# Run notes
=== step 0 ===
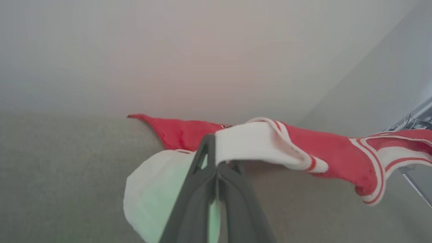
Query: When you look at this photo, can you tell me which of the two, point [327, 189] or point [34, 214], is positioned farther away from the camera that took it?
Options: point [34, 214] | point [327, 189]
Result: point [327, 189]
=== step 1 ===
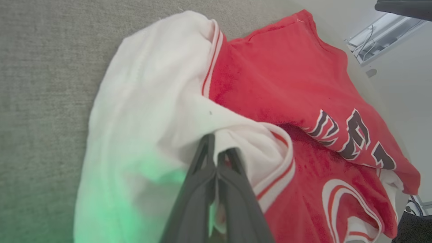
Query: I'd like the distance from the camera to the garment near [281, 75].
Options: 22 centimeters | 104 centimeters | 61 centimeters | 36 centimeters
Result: 22 centimeters
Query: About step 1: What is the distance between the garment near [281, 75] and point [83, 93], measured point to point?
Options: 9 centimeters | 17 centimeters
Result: 17 centimeters
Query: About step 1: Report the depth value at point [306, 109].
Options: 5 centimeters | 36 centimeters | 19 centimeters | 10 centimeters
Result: 19 centimeters
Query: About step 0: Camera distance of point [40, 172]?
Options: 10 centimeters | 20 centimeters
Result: 20 centimeters
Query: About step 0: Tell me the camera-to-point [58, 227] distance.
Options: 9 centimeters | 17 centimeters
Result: 17 centimeters
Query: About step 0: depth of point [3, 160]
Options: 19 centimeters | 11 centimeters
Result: 19 centimeters
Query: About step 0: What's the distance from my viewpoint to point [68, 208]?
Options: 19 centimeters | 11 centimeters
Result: 19 centimeters
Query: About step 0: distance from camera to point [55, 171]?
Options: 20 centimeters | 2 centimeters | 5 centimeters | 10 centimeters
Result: 20 centimeters
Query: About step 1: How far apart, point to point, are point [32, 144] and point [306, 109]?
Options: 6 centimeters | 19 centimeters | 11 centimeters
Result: 19 centimeters
